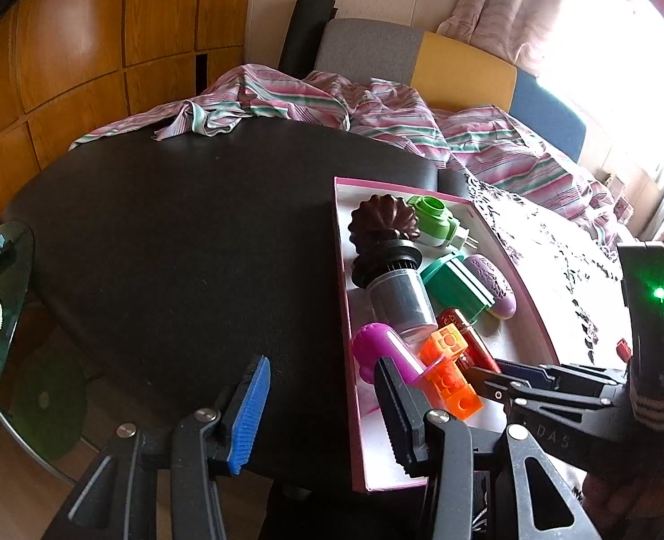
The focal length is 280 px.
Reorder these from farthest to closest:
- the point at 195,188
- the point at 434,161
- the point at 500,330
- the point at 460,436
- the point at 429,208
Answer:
1. the point at 434,161
2. the point at 195,188
3. the point at 429,208
4. the point at 500,330
5. the point at 460,436

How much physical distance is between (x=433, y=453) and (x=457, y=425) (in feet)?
0.036

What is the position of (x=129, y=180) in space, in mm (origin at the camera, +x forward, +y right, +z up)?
(328, -309, 145)

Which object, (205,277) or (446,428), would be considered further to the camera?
(205,277)

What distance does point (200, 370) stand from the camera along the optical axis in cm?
17.1

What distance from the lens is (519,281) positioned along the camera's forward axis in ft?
0.794

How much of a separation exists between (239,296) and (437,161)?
60.2 centimetres

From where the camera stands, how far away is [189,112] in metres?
0.438

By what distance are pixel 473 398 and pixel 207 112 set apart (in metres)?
0.644

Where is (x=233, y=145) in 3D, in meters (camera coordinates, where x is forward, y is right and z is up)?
(0.425, -0.168, 0.218)

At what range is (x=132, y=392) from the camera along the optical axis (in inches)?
5.76

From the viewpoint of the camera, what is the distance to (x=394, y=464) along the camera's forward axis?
140mm

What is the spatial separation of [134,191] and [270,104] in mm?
368

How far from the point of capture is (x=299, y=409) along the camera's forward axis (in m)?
0.166

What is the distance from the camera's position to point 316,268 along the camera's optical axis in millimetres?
256

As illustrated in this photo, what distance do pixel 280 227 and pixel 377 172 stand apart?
0.212 meters

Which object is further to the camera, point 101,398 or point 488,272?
point 488,272

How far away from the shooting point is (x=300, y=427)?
0.157 meters

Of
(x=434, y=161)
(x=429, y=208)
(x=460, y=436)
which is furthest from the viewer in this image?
(x=434, y=161)

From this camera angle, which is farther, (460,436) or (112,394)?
(112,394)

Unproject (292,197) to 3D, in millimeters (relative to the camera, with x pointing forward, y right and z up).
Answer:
(330, -48, 89)

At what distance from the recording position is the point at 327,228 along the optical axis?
29.9 cm

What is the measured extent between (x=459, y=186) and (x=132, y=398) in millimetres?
533
